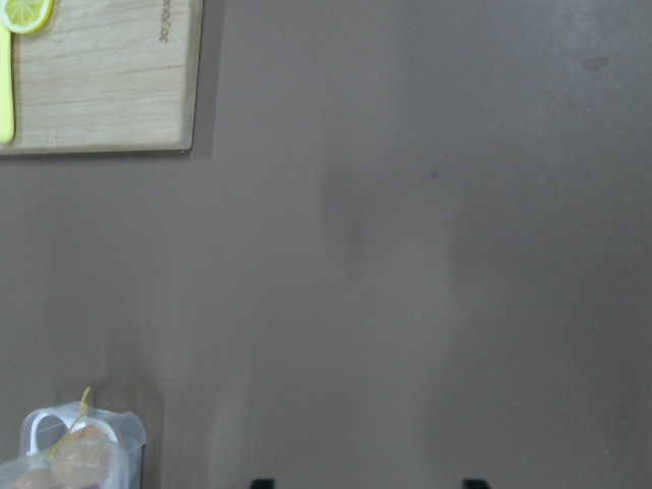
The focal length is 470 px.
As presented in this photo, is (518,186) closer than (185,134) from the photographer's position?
Yes

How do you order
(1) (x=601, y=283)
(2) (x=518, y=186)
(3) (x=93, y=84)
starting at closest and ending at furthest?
(1) (x=601, y=283), (2) (x=518, y=186), (3) (x=93, y=84)

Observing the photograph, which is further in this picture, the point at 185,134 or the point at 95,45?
the point at 95,45

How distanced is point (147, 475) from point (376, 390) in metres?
0.214

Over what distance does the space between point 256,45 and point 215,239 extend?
15.7 centimetres

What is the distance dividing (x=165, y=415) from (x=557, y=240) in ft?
1.054

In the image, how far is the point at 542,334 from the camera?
0.283m

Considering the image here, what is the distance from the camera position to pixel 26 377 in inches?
17.63

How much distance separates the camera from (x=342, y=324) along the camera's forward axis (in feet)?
1.087

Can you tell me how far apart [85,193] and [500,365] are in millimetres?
379

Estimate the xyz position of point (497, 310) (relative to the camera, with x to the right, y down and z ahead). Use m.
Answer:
(0.106, 0.042, 0.294)

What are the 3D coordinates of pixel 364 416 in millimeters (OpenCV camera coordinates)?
(25, 118, 322)

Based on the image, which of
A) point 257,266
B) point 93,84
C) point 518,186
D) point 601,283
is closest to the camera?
point 601,283

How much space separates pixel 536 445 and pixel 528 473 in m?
0.017

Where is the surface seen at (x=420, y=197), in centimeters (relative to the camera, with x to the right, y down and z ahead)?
(6.2, -3.1, 31.6)

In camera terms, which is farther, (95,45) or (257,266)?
(95,45)

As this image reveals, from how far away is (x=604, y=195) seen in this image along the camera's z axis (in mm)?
275

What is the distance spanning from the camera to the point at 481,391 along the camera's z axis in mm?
294

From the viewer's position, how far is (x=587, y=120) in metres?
0.281

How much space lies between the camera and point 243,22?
37.8 cm

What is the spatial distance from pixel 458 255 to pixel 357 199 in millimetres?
80

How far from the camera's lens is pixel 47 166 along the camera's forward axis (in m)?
0.455

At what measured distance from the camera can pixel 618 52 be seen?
10.90 inches
